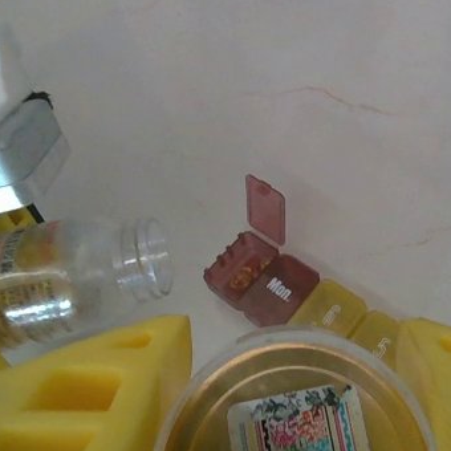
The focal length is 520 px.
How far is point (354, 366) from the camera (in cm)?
7.4
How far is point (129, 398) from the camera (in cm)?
6.5
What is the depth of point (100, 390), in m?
0.07
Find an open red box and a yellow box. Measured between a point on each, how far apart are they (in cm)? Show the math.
Open red box: at (240, 271), depth ≈ 28.2 cm
Yellow box: at (334, 305), depth ≈ 25.9 cm
Offset in the image plane ≈ 5.0 cm
Depth offset = 28.2 - 25.9 = 2.3 cm
Total distance = sqrt(offset in the image plane^2 + depth offset^2) = sqrt(5.0^2 + 2.3^2) = 5.5 cm
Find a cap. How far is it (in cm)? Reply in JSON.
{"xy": [295, 427], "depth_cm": 7.1}
